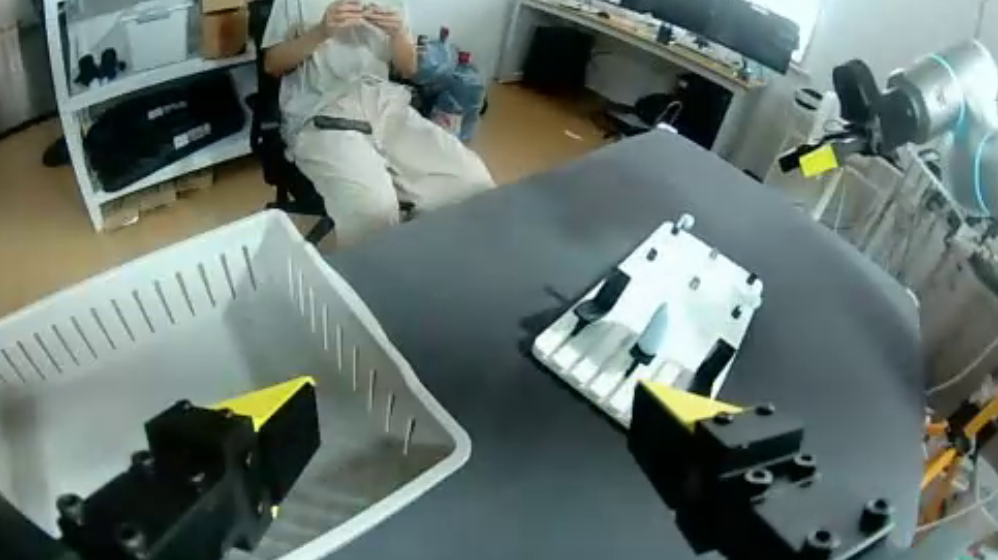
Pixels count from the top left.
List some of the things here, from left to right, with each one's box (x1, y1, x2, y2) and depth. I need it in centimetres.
1. white metal shelf: [66, 52, 256, 112]; 117.9 cm
2. black bag: [83, 72, 246, 192]; 136.3 cm
3. white metal shelf: [93, 120, 250, 205]; 165.3 cm
4. white plastic tray: [533, 215, 762, 426]; 42.2 cm
5. black plastic part: [570, 269, 630, 337]; 37.6 cm
6. black plastic part: [688, 339, 736, 397]; 30.5 cm

